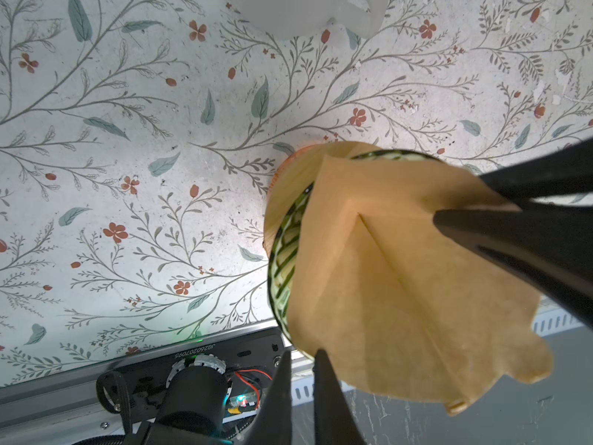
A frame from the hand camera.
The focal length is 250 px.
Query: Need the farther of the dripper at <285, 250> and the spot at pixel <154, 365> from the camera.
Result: the spot at pixel <154, 365>
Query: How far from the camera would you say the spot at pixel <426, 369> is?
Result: about 10.6 cm
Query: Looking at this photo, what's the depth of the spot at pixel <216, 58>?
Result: about 20.6 cm
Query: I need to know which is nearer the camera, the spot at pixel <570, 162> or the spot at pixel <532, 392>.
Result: the spot at pixel <570, 162>
